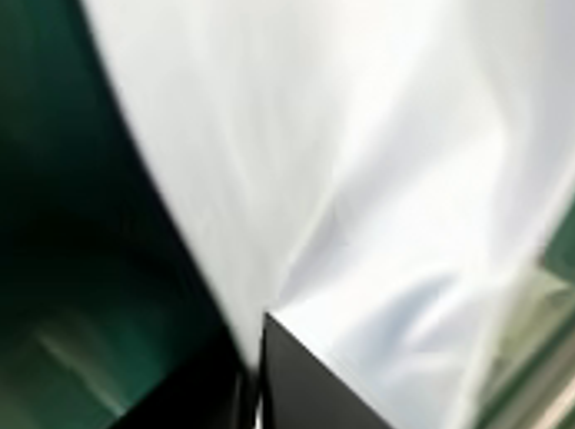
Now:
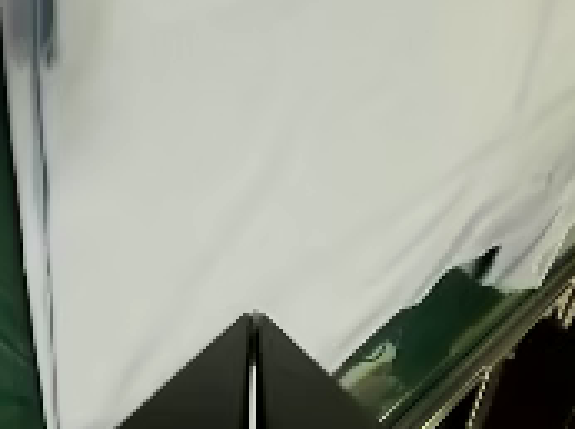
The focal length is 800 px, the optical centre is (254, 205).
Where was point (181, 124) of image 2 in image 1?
out of view
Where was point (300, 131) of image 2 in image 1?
out of view
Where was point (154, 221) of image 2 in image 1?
out of view
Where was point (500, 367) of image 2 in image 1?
out of view
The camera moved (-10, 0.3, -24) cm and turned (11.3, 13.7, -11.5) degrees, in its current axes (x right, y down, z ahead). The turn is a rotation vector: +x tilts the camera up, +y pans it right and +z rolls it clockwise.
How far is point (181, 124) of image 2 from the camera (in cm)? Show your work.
Same point in image 1: out of view, so can't triangulate
Estimated depth: about 26.7 cm
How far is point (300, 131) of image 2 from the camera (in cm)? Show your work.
Same point in image 1: out of view, so can't triangulate
Estimated depth: about 32.2 cm
